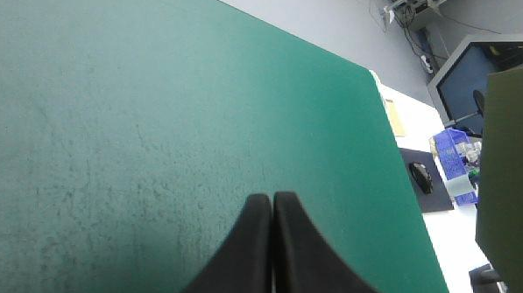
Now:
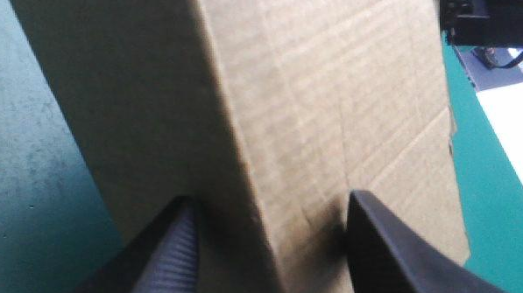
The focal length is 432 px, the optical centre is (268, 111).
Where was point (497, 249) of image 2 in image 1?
out of view
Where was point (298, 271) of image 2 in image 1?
out of view
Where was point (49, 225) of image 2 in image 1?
out of view
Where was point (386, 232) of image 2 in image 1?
on the gripper
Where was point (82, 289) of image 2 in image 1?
on the gripper
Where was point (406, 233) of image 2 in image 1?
on the gripper
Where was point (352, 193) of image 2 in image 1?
on the gripper
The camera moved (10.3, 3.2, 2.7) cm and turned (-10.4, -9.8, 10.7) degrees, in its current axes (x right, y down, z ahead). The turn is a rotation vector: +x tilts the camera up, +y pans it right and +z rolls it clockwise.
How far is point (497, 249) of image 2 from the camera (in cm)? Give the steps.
In image 1: out of view, so can't triangulate
Estimated depth ≈ 63.1 cm
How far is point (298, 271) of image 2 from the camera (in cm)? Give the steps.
In image 1: out of view, so can't triangulate
Estimated depth ≈ 11.5 cm
